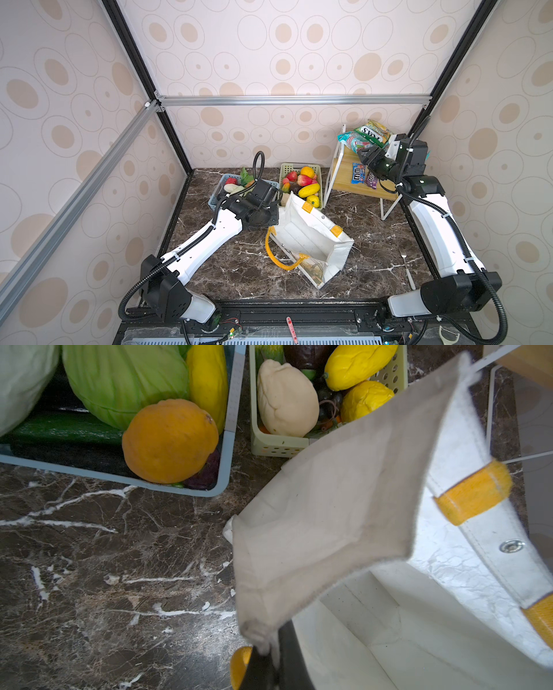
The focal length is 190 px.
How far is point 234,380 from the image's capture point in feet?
0.660

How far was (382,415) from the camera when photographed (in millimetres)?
90

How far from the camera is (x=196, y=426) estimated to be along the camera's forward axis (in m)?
0.163

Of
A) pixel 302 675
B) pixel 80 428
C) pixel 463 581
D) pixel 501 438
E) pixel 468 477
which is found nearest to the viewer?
pixel 302 675

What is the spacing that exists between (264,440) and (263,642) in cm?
18.3

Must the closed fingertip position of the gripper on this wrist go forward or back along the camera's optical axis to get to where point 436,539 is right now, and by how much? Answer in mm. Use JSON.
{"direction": "forward", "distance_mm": 39}

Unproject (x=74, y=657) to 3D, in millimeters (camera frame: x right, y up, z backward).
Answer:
(-241, -157, -232)

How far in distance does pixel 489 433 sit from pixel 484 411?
0.044 meters

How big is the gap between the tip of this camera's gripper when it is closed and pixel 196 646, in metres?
0.230

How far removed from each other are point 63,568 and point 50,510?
6.7 cm

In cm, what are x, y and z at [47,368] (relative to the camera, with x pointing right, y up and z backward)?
(-19.1, 11.8, -16.3)

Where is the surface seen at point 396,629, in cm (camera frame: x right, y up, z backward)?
(18.7, -15.9, -29.4)

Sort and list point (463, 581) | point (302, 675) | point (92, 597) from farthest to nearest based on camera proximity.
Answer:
1. point (92, 597)
2. point (463, 581)
3. point (302, 675)

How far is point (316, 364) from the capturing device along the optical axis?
0.257 metres

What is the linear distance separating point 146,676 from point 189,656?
0.180ft

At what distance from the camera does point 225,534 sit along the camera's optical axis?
10.76 inches

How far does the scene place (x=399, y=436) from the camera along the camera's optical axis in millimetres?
82

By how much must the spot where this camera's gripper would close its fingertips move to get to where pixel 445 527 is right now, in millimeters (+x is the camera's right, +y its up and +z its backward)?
(112, 45, -32)

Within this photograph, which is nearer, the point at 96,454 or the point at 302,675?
the point at 302,675

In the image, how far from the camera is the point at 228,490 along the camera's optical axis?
28.0 cm

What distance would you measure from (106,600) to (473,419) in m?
0.362

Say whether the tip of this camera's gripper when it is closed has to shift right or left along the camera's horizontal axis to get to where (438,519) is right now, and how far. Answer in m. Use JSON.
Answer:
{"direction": "right", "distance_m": 0.106}

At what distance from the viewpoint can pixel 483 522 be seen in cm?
12.2

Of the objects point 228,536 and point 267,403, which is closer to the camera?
point 267,403

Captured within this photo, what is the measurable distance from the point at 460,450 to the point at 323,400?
19.2 cm

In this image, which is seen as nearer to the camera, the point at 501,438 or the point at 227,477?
the point at 227,477

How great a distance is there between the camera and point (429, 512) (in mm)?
119
